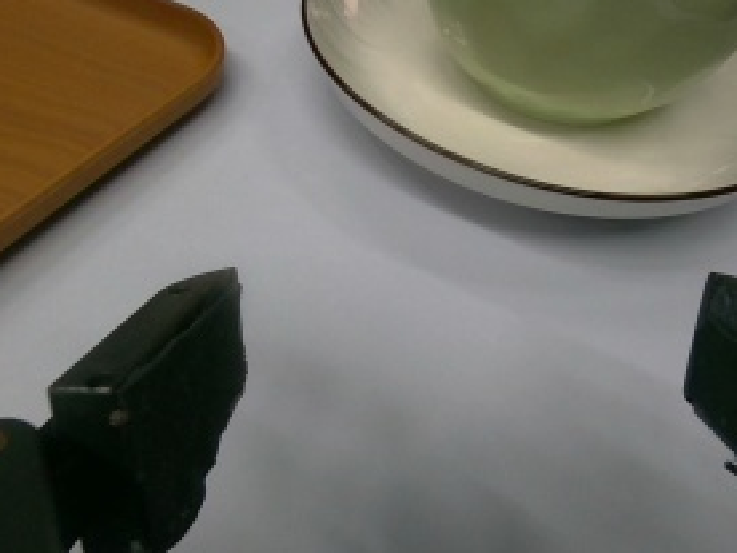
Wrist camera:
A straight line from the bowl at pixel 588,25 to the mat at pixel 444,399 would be 10.5 cm long.
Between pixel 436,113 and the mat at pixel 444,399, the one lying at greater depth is pixel 436,113.
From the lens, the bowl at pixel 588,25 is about 14.9 cm away.
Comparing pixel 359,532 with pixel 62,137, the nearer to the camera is pixel 359,532.
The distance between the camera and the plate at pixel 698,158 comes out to 18.8 cm.
